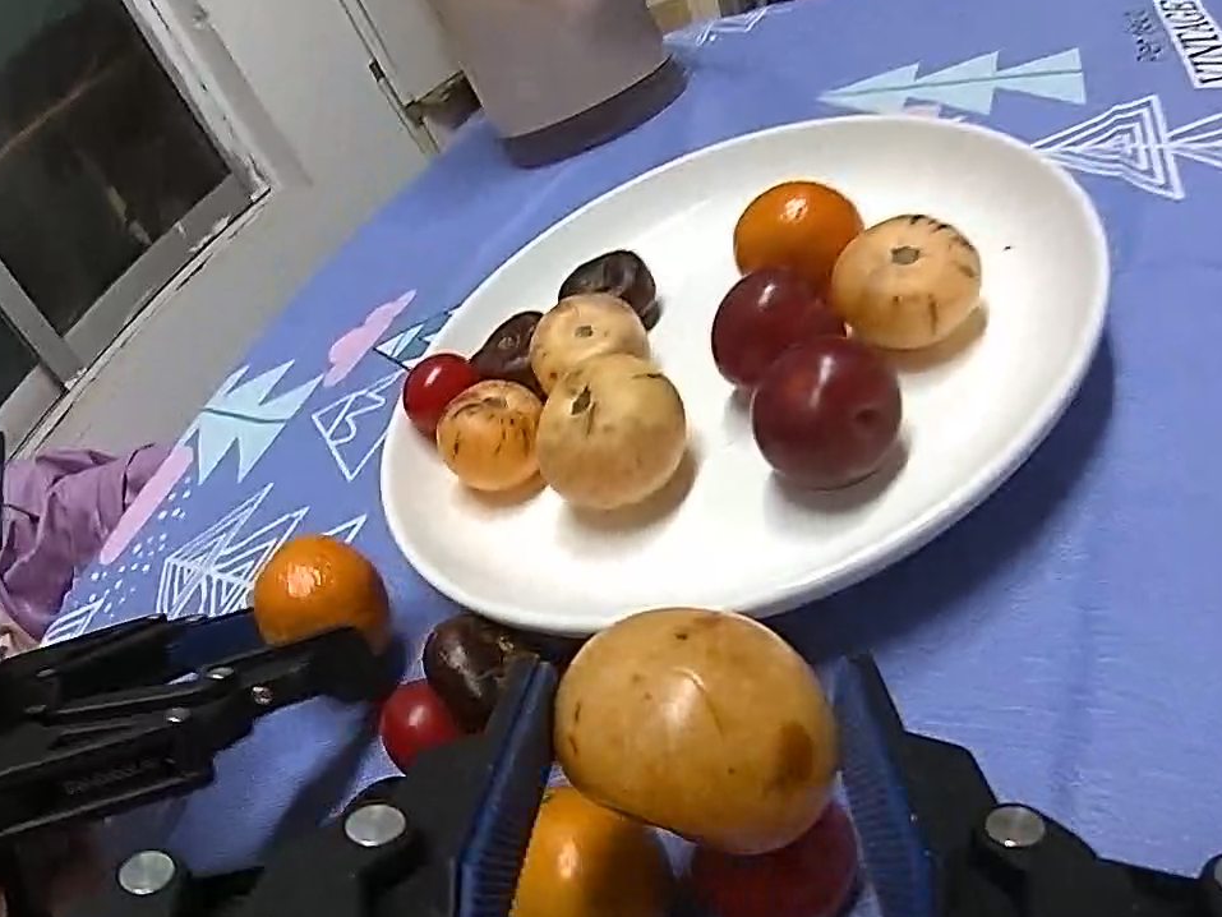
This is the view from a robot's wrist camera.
Left/right direction to push the tan round fruit located at [692, 723] to the orange fruit located at [317, 585]: left.
If the red cherry tomato located at [437, 377] were picked up and set down at the tan round fruit located at [692, 723], it would have traveled across the image to the right.
For the plate located at [750, 544] to get to the red cherry tomato located at [437, 377], it must be dragged across the image to the left.
The red cherry tomato located at [437, 377] is the target; the vertical direction the plate located at [750, 544] needs to travel in the image is up.
Pushing the tan round fruit located at [692, 723] to the plate located at [750, 544] moves it, in depth from the camera, farther
the red cherry tomato located at [437, 377] is the destination; in depth from the camera, the tan round fruit located at [692, 723] goes farther
